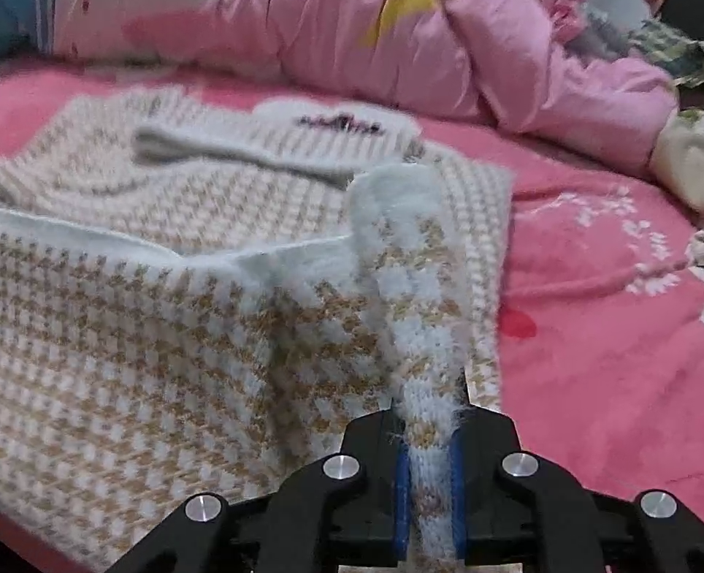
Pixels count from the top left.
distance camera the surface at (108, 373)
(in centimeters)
18.5 cm, roughly.
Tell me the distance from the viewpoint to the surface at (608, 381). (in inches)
Around 10.2 in.
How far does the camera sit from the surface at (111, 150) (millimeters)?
Its depth is about 340 mm.
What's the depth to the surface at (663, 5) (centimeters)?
Looks like 103.5 cm.
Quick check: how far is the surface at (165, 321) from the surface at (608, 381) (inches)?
That's roughly 10.3 in.
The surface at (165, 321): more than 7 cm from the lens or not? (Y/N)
Y
